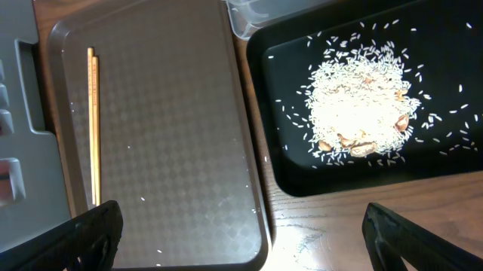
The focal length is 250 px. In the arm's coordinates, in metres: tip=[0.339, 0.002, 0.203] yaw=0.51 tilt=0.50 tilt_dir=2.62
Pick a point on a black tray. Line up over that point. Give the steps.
Black tray: at (279, 161)
Going straight down, the gripper lands at: (287, 162)
Error right in the picture ≈ -0.008 m
Error up in the picture ≈ 0.001 m
Picture right, in the arm's axes = (cos(yaw), sin(yaw)) = (cos(0.51), sin(0.51)) = (0.873, 0.488)
Picture up, in the arm's axes = (-sin(yaw), cos(yaw)) = (-0.488, 0.873)
Move = error right · picture right + error up · picture up = -0.008 · (0.873, 0.488) + 0.001 · (-0.488, 0.873) = (-0.007, -0.003) m
Target = tip + move = (0.339, 0.002) + (-0.007, -0.003) = (0.332, -0.001) m
Distance to move = √((-0.007)² + (-0.003)²) = 0.008 m
Lined up already (within 0.02 m)? 0.008 < 0.02, so yes
